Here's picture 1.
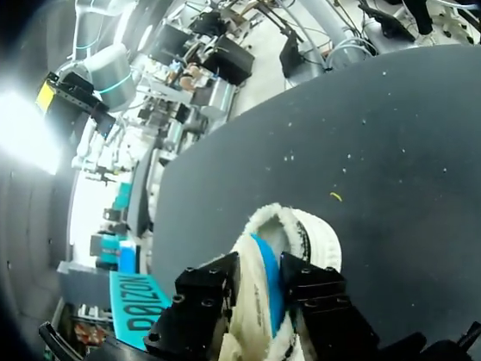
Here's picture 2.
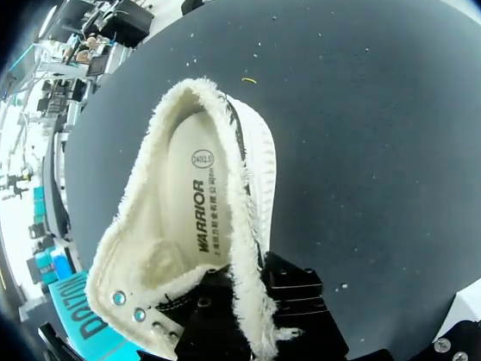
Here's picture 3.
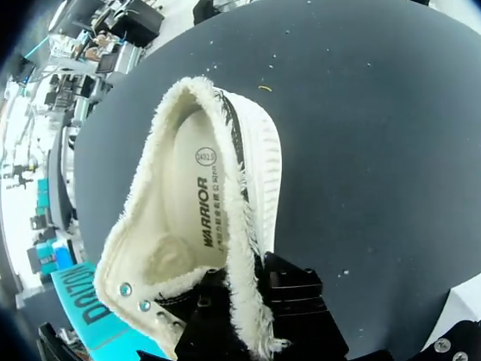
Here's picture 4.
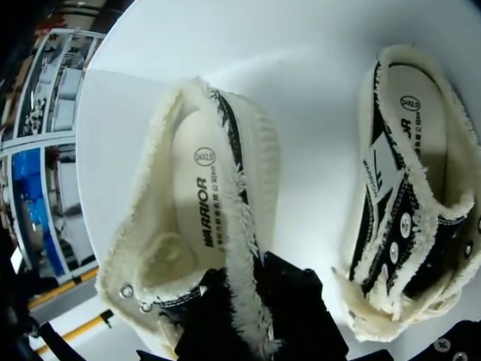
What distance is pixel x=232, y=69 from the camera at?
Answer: 18.1 cm
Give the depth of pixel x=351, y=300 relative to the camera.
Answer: 9.1 cm
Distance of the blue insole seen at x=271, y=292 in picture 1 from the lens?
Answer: 9.1 cm
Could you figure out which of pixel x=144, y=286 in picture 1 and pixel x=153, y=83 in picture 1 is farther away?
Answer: pixel x=153, y=83 in picture 1
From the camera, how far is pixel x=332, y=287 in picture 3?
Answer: 12.2 cm
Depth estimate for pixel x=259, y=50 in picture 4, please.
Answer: 15.1 cm
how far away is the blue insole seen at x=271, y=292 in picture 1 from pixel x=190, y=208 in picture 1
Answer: 29.2 cm
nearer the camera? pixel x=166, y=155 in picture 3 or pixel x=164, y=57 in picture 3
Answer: pixel x=166, y=155 in picture 3
